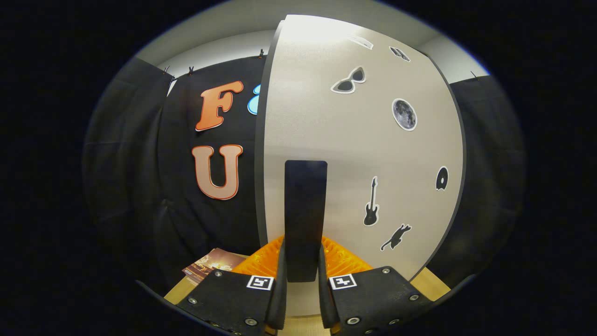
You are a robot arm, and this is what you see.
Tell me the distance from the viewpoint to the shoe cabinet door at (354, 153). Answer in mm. 143 millimetres.
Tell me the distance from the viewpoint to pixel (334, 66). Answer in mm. 128 millimetres.
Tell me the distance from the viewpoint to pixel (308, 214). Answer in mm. 113 millimetres.
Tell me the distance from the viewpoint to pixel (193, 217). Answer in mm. 757 millimetres.
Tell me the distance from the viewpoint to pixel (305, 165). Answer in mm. 111 millimetres.
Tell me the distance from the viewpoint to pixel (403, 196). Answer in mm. 154 millimetres.
